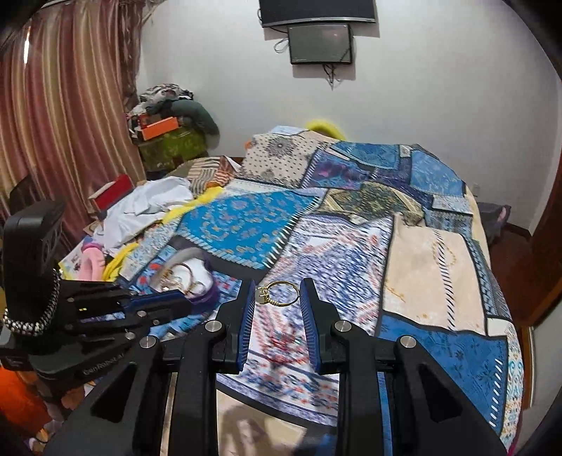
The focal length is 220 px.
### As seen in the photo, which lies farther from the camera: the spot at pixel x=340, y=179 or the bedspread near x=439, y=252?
the spot at pixel x=340, y=179

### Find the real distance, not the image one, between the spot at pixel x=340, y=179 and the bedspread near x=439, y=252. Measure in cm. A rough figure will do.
43 cm

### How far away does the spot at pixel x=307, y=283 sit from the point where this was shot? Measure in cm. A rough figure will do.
11 cm

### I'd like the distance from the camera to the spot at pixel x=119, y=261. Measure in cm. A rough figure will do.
57 cm

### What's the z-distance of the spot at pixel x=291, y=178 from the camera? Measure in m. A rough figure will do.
0.63 m

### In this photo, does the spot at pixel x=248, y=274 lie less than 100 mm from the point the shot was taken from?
no

